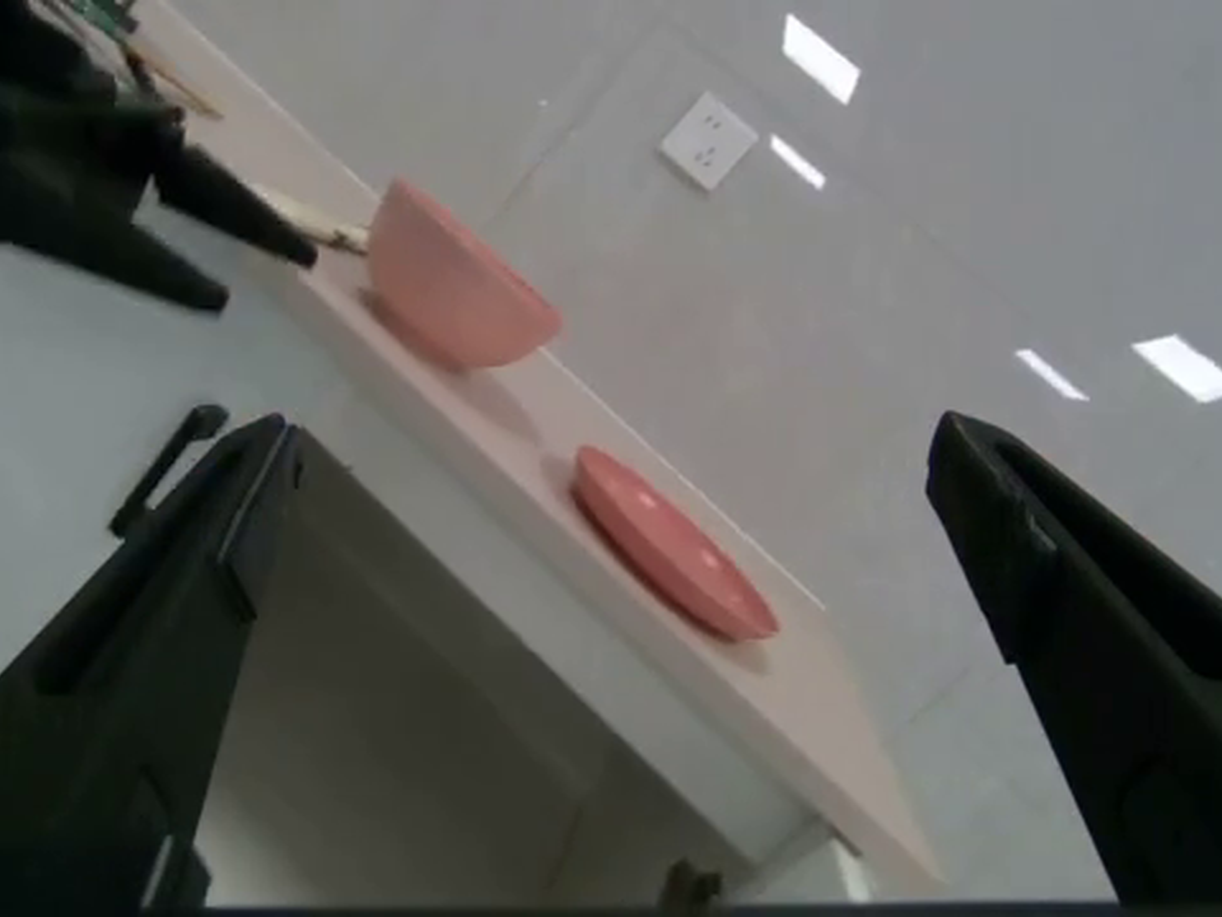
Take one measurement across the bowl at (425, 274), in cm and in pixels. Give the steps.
Physical size ≈ 12.9 cm
Edge pixels: (372, 227), (519, 358)
Size in pixels = √((519 - 372)² + (358 - 227)²) = 197 px
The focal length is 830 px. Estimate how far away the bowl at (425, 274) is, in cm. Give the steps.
Distance from the camera = focal length × physical size / size in pixels = 830 × 12.9 / 197 = 54.4 cm
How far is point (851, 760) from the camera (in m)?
0.488
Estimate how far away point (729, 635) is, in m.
0.490
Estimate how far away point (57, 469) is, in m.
0.543
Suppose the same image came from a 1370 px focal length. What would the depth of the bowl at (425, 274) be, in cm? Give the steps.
Distance from the camera = focal length × physical size / size in pixels = 1370 × 12.9 / 197 = 89.7 cm
